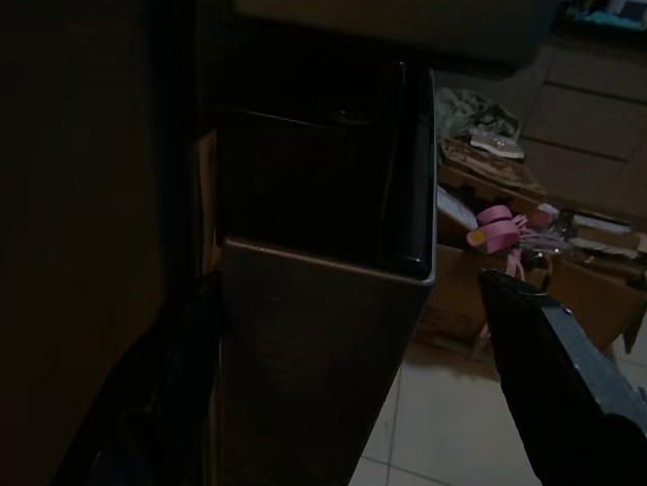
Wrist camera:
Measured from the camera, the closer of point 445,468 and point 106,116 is point 106,116.
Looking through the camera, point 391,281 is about 8.8 cm away.
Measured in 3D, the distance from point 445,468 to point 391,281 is 93.3 cm.
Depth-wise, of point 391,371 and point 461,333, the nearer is point 391,371.
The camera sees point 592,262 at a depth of 102.1 cm.
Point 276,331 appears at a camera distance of 8.9 cm.
